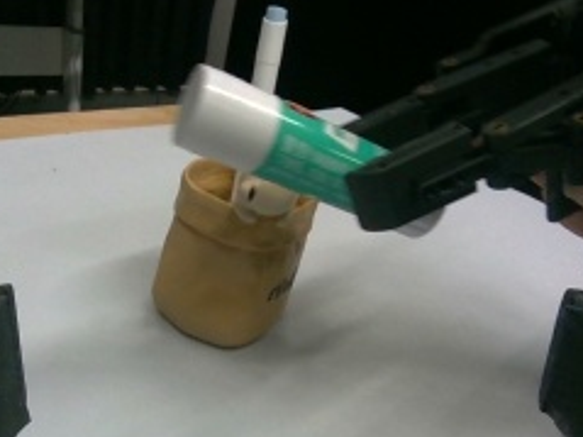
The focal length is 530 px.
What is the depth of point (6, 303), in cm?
7.9
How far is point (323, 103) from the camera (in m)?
1.50
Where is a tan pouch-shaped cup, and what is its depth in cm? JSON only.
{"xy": [230, 257], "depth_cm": 24.9}
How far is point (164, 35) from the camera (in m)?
2.49
